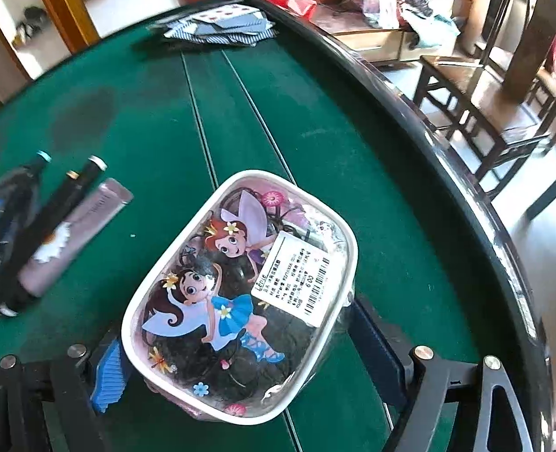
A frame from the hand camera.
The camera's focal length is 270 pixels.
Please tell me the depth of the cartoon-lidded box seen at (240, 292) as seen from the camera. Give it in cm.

I'd estimate 9.4 centimetres.

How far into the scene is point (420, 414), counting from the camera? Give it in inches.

1.9 inches from the camera.

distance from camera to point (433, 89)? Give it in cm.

Looks like 78.7 centimetres.

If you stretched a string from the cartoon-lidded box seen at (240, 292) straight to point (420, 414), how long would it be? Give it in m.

Roughly 0.072 metres in a straight line.

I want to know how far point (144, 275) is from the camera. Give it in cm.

About 15.1 centimetres.

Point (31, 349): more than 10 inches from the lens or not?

No

